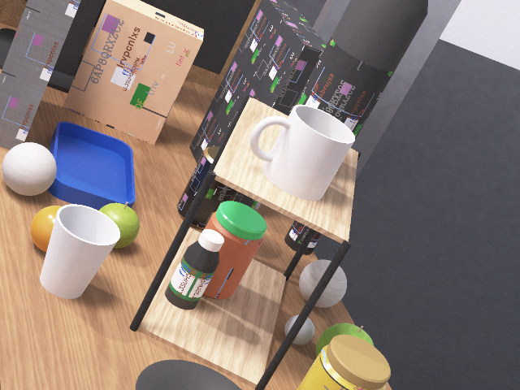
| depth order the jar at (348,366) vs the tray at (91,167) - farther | The tray. |
